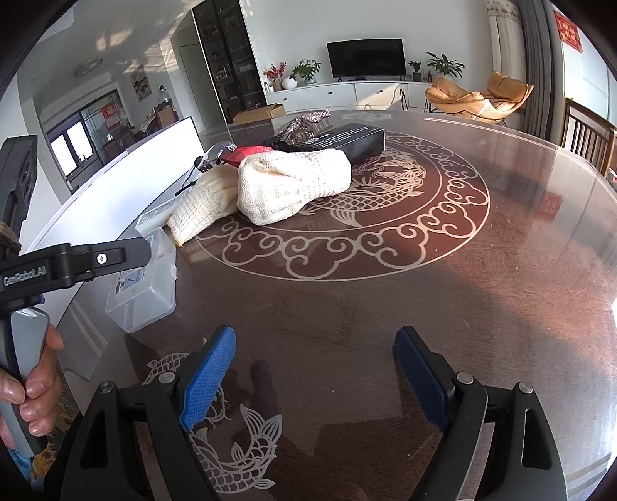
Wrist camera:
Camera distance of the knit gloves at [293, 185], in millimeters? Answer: 183 mm.
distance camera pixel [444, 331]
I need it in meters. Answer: About 0.115 m from the camera.
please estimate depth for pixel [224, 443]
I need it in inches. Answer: It's about 3.6 in away.
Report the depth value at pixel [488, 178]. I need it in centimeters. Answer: Pixel [488, 178] sits about 20.8 cm away.
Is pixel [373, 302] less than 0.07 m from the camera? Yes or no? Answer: No
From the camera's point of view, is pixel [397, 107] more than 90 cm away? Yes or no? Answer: Yes
